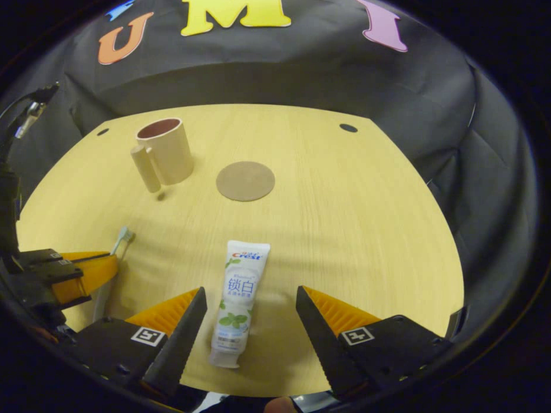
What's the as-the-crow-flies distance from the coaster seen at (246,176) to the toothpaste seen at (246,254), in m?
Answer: Around 0.161 m.
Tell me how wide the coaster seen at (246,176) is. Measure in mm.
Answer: The coaster seen at (246,176): about 94 mm.
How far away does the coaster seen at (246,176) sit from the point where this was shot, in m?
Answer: 0.313 m, roughly.
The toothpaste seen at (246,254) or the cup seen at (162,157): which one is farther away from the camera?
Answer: The more distant is the cup.
